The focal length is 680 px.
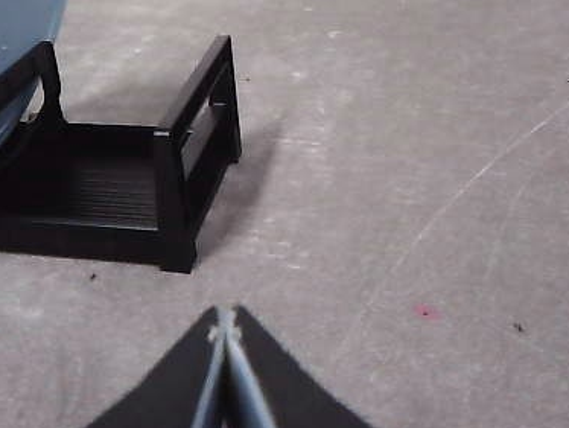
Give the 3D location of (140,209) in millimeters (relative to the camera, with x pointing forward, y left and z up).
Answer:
(375, 80, 2)

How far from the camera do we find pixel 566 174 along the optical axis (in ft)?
1.286

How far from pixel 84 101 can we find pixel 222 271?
238mm

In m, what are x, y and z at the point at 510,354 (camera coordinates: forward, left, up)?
(0.288, -0.090, -0.056)

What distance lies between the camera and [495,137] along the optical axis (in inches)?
16.92

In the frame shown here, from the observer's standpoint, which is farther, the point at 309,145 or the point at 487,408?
the point at 309,145

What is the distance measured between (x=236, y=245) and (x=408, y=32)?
0.309m

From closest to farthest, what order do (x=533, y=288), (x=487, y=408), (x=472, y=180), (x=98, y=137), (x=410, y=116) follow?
1. (x=487, y=408)
2. (x=533, y=288)
3. (x=472, y=180)
4. (x=98, y=137)
5. (x=410, y=116)

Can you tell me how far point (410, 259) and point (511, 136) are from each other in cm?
13.9

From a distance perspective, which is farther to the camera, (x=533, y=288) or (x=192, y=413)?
(x=533, y=288)

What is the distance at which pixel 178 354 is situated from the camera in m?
0.106

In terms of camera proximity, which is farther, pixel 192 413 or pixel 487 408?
pixel 487 408

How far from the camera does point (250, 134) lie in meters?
0.453

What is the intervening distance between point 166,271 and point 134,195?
0.220 ft

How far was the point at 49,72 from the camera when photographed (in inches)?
15.91

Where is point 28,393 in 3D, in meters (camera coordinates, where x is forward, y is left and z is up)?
(0.278, 0.106, -0.074)

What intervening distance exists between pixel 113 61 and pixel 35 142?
7.13 inches

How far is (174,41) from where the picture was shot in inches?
23.56

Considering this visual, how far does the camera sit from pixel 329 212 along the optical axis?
37.5 centimetres

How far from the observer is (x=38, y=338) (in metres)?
0.304

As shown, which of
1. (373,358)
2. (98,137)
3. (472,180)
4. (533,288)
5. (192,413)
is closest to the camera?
(192,413)

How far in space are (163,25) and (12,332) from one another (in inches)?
15.74

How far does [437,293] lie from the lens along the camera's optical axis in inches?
12.54
